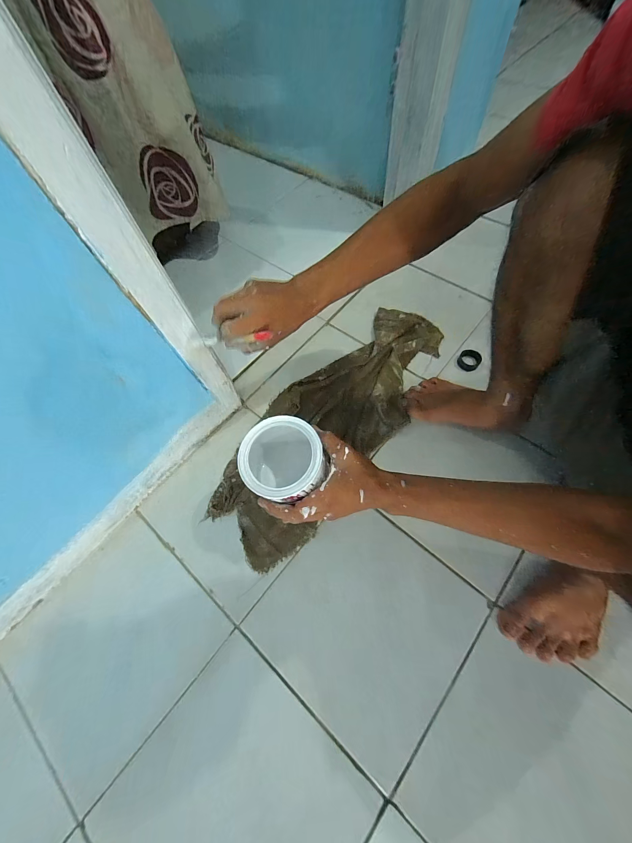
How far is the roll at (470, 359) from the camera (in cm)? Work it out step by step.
Endpoints: (456, 361), (482, 361)
Real size ≈ 6.0 cm
Apparent size = 482 − 456 = 26 px
Focal length ≈ 300 px
Distance from the camera = focal length × real size ÷ apparent size = 300 × 6.0 ÷ 26 = 69.2 cm
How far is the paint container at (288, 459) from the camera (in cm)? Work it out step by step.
Endpoints: (236, 462), (329, 462)
Real size ≈ 13.3 cm
Apparent size = 329 − 236 = 93 px
Distance from the camera = focal length × real size ÷ apparent size = 300 × 13.3 ÷ 93 = 42.9 cm
